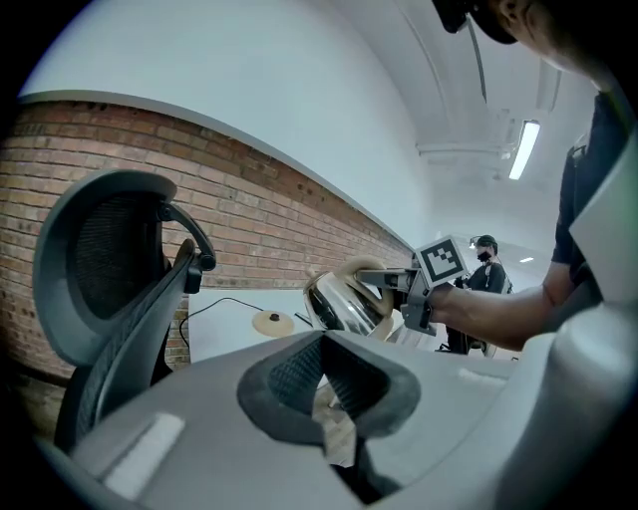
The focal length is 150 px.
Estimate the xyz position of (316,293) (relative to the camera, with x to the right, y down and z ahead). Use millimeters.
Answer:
(-12, 77, 292)

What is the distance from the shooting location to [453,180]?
2.433 m

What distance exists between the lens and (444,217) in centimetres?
281.6

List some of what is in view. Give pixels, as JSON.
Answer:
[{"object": "person", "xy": [598, 168]}]

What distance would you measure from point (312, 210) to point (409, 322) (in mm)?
838

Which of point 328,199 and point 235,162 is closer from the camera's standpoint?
point 235,162

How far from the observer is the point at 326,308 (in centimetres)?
27.7

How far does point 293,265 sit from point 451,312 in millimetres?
831

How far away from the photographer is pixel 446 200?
9.093ft

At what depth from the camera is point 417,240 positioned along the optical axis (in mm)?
2377

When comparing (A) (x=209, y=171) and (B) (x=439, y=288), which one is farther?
(A) (x=209, y=171)

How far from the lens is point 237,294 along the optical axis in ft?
2.160

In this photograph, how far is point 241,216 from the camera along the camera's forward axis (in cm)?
65.7

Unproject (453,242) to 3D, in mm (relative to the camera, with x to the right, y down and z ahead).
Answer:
(200, -18, 188)

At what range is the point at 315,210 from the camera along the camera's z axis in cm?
95.3

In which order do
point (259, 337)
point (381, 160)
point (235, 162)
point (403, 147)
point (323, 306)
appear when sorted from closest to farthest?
1. point (323, 306)
2. point (259, 337)
3. point (235, 162)
4. point (381, 160)
5. point (403, 147)

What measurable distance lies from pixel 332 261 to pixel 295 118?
3.139 feet

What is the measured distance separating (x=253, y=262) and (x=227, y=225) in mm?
229
